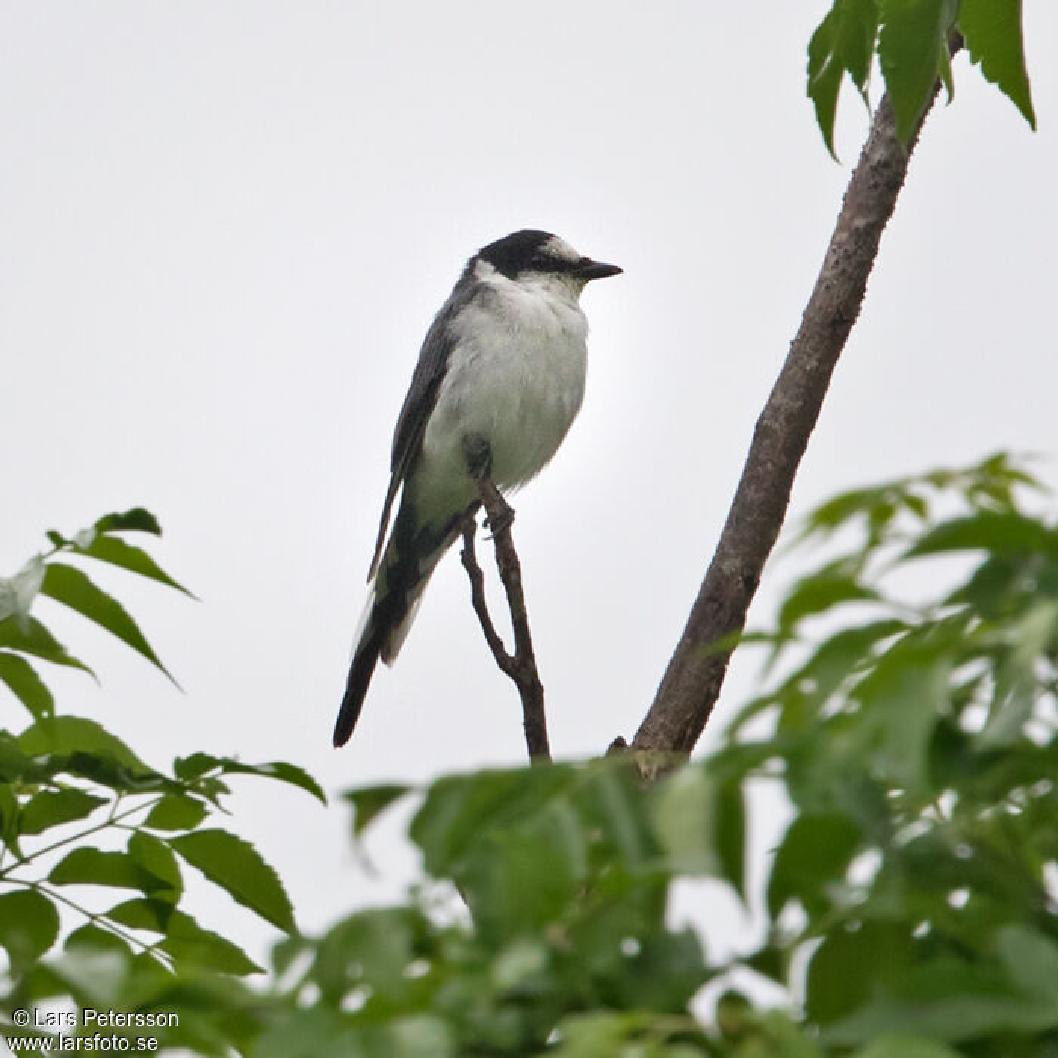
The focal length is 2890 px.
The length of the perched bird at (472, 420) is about 175 millimeters.
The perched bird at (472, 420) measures 49 millimeters across.
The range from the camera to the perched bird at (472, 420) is 904 millimeters.
